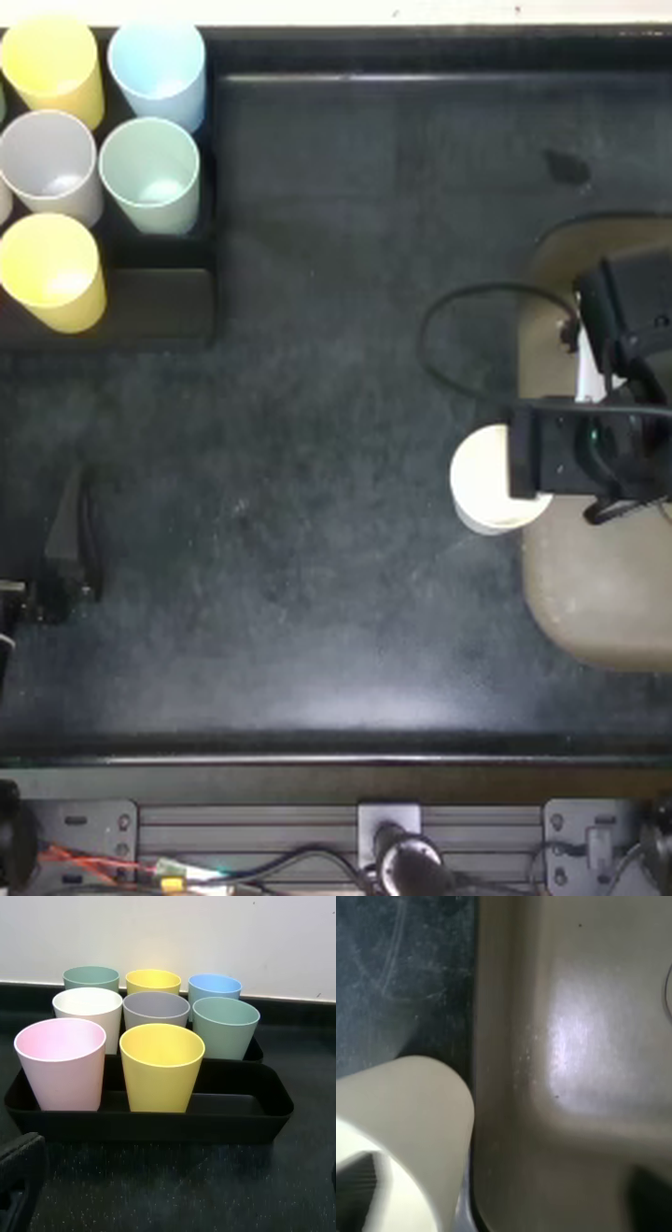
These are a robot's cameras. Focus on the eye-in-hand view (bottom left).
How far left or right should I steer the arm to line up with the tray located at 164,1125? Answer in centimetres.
2 cm left.
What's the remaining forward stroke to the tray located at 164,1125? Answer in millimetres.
About 145 mm.
